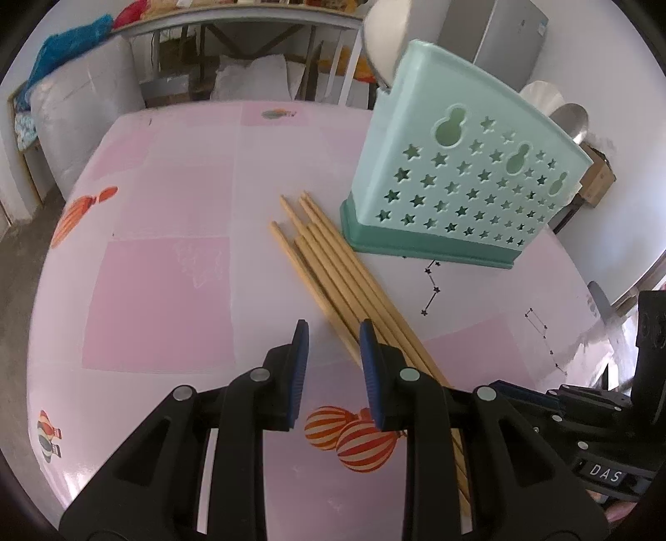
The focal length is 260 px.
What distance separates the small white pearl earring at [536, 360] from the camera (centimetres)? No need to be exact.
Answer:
not visible
Can you estimate how far the surface at [120, 187] is from the mint-green utensil holder at [458, 175] (centimetres)? No need to be exact.
Answer:
28 cm
Estimate the real-world distance between the surface at [321, 187] and the surface at [257, 131]. Give it in centimetres. No need to be exact.
Answer:
14 cm
